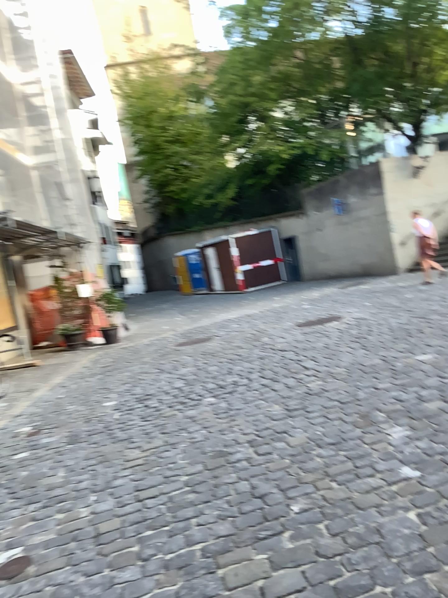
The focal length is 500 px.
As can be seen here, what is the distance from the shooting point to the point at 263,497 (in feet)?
8.57

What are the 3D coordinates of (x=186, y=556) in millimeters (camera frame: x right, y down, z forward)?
(-165, 1201, 2260)

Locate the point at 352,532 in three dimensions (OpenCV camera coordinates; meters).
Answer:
(0.56, 1.04, 2.15)

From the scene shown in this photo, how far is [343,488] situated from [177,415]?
2073mm

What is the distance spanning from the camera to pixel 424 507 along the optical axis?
221 cm

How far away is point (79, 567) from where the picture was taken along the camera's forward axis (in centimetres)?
239

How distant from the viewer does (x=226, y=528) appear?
2.41 metres

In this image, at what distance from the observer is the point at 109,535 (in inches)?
103

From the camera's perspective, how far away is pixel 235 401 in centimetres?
438

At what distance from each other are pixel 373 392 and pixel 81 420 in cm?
277

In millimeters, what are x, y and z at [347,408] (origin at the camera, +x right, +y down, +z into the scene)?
(909, 846, 3609)

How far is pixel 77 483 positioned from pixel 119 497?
500 mm

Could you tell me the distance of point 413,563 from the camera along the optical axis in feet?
6.16

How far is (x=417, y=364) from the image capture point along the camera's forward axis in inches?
167

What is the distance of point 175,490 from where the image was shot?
294 cm
